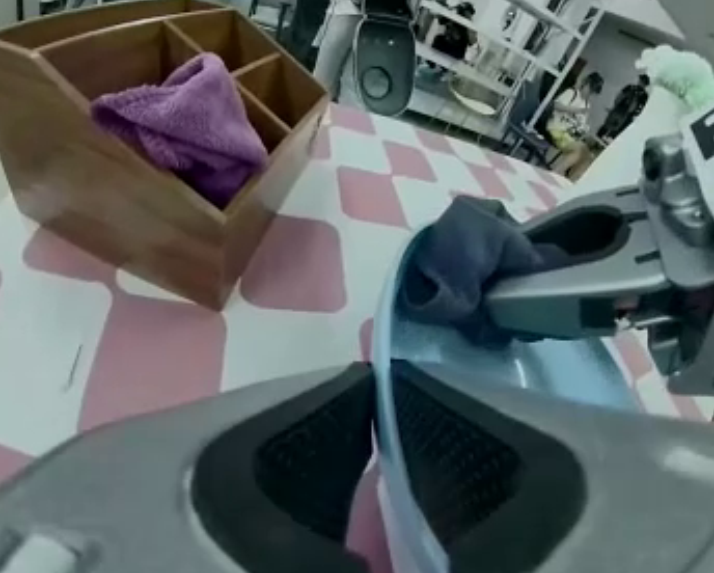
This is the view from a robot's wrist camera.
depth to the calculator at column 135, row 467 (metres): No calculator in view
depth to the cloth at column 459, row 260 (metres): 0.152
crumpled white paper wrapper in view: Nope
